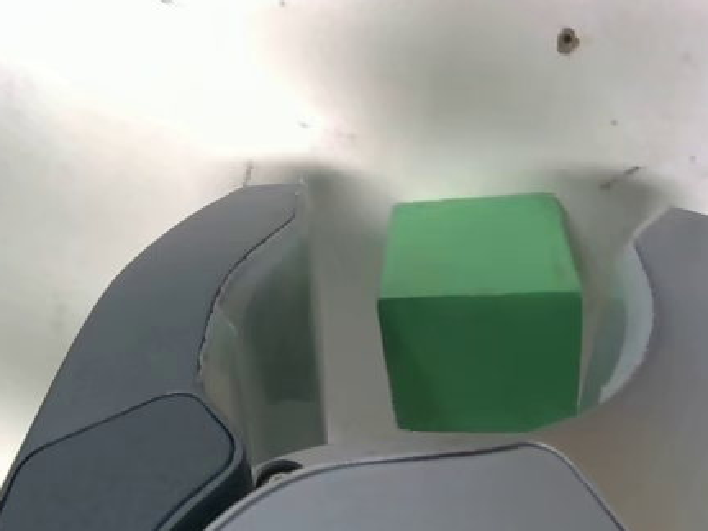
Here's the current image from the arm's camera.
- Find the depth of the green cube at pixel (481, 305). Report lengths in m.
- around 0.131 meters
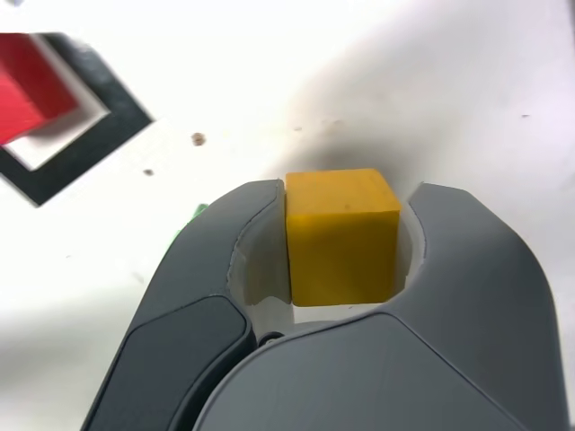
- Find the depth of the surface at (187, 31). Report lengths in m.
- around 0.182 meters
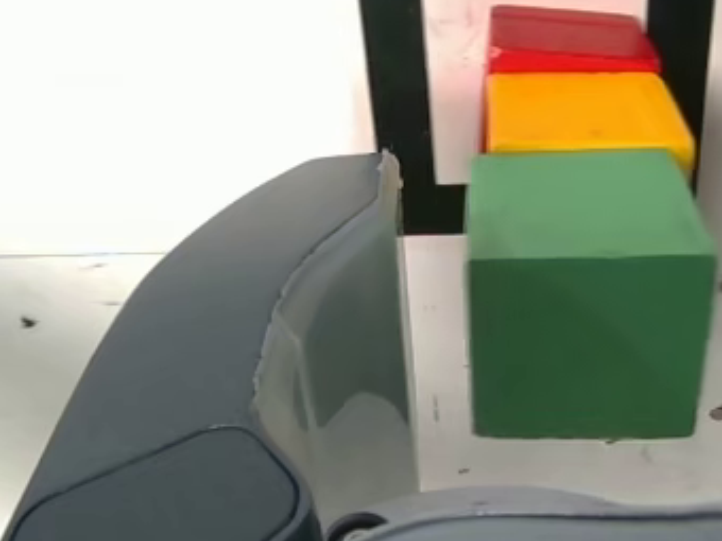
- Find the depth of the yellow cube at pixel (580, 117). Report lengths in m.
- around 0.176 meters
